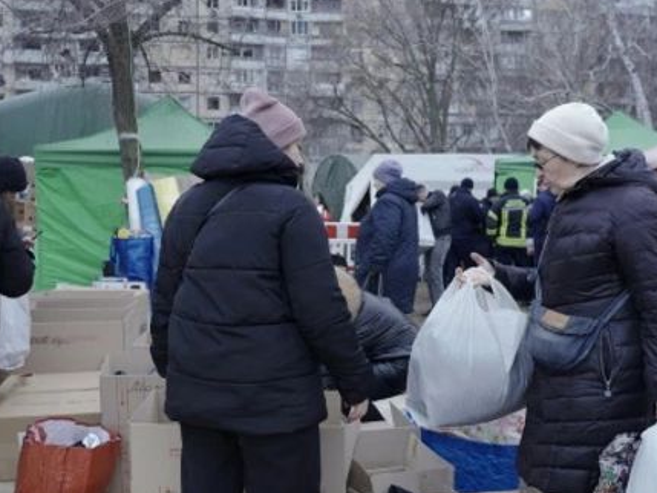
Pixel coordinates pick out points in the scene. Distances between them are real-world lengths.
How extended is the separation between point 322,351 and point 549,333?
0.70 m

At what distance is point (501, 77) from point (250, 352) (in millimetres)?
29461

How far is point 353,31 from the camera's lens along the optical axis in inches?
1142

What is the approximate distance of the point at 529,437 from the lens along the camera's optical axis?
8.22 feet

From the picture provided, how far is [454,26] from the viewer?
87.0 ft

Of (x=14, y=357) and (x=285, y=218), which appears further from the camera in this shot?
(x=14, y=357)

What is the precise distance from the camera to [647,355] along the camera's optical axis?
2.29m

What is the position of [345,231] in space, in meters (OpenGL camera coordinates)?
(0.24, 0.21, -12.03)

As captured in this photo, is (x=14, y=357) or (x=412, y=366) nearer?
(x=412, y=366)

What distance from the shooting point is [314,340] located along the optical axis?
2.19 meters

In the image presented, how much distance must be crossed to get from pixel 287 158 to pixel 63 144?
815cm

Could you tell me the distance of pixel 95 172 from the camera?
9.47 metres

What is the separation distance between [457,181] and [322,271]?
13.7 m

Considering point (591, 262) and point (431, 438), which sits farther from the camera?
point (431, 438)

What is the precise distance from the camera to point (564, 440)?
7.84 ft

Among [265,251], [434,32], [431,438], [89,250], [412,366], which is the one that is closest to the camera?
[265,251]

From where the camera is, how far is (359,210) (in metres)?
15.6

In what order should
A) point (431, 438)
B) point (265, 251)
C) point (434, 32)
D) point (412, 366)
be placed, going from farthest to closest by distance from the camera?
point (434, 32) → point (431, 438) → point (412, 366) → point (265, 251)

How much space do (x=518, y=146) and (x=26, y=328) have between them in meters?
27.8

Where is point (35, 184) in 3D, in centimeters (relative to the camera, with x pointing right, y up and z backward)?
(-350, 74, -938)

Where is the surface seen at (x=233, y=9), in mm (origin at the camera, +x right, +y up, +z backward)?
(-1997, 4932, -16815)

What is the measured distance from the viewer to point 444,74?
2764 cm

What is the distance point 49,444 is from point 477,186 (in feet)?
44.7
